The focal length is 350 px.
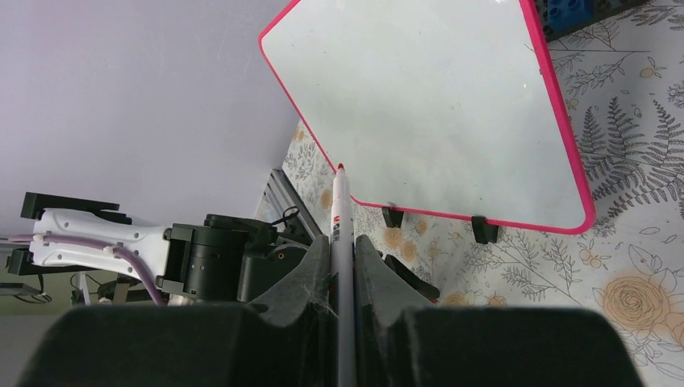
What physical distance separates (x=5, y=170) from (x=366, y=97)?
0.800 meters

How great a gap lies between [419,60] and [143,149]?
0.737 metres

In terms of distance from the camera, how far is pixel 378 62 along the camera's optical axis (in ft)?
1.077

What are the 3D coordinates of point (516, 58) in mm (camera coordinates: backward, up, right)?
(-229, 92, 114)

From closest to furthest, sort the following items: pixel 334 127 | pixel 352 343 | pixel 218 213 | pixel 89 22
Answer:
pixel 352 343 < pixel 334 127 < pixel 89 22 < pixel 218 213

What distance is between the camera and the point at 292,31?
0.390 m

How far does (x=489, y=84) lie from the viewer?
25.6cm

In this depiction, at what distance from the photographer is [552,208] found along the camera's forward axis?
286 millimetres

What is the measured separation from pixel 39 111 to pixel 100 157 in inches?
5.24

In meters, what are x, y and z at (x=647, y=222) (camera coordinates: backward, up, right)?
(-0.272, -0.020, 0.238)

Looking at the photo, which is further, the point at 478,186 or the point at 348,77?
the point at 348,77

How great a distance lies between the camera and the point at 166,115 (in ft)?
2.577

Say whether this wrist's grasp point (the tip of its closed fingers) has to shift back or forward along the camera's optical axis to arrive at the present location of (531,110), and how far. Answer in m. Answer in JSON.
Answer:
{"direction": "forward", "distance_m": 0.095}

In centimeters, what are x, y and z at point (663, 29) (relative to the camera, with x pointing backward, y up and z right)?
(-28.4, 13.8, 26.1)

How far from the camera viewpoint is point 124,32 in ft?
2.230

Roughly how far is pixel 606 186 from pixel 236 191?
83.8 cm

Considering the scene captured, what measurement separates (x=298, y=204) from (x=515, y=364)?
0.780 meters

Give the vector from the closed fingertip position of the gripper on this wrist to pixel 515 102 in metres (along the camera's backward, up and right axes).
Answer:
(-0.101, 0.087, 0.124)

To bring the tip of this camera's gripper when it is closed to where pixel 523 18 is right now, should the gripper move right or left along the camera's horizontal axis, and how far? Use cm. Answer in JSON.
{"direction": "right", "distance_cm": 10.9}

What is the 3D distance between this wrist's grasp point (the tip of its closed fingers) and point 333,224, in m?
0.008

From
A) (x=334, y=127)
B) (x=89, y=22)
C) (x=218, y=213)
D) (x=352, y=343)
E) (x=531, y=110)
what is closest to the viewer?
(x=352, y=343)

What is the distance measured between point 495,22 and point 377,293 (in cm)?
21.6

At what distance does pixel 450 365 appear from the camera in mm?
30

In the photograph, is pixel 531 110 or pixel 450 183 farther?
pixel 450 183

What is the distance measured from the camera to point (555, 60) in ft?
1.161

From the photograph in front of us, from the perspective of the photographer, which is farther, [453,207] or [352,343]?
[453,207]

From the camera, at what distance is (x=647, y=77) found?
0.287 metres
